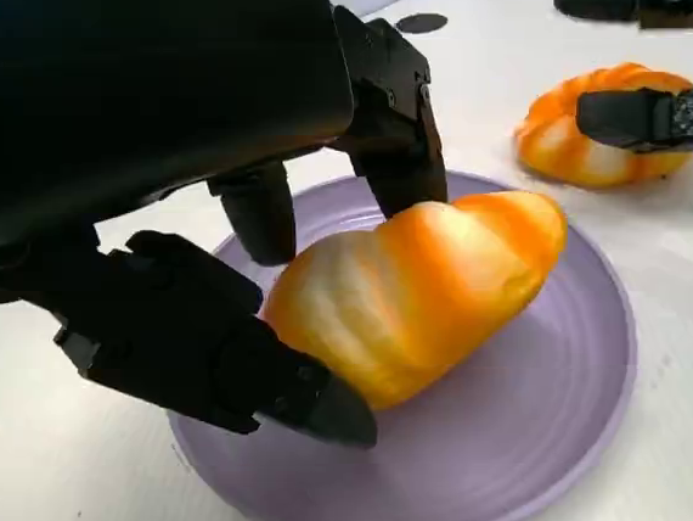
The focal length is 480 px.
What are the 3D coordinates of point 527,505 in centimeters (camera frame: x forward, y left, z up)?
(15.0, -5.7, -7.8)

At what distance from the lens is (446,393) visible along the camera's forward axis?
200mm

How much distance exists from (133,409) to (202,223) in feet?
0.433

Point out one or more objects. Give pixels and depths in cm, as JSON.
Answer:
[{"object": "lilac plate", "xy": [548, 423], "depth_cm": 18.0}]

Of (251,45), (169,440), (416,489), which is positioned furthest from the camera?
(169,440)

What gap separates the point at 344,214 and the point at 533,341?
13.0cm

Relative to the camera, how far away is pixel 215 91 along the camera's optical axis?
0.216 feet

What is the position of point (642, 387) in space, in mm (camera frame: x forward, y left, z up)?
(190, -120, -52)

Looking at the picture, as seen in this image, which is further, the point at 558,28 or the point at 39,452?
the point at 558,28

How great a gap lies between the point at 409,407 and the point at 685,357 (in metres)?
0.117

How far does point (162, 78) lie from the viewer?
2.42 inches

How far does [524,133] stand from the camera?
286mm

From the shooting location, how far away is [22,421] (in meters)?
0.235

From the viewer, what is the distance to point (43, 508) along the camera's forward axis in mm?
203

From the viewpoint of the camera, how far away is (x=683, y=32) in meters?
0.377

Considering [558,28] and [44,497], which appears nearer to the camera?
[44,497]

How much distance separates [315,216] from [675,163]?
0.202 metres

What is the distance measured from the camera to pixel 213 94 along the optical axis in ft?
0.215
